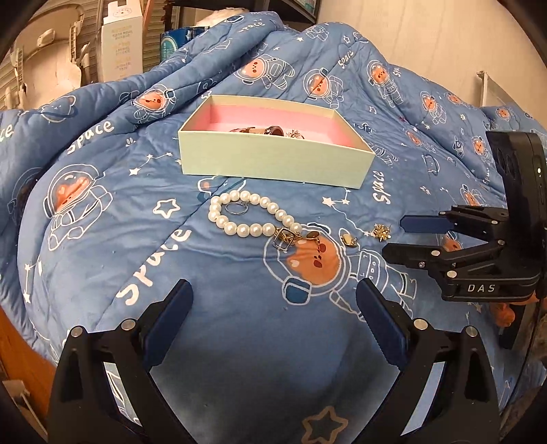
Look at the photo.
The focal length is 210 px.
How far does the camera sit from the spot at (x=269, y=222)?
approx. 171mm
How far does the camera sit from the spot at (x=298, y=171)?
approx. 207mm
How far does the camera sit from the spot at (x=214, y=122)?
approx. 298mm
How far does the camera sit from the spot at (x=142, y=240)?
approx. 131mm
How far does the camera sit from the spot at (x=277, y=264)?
approx. 142mm
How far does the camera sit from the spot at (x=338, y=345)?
approx. 101mm
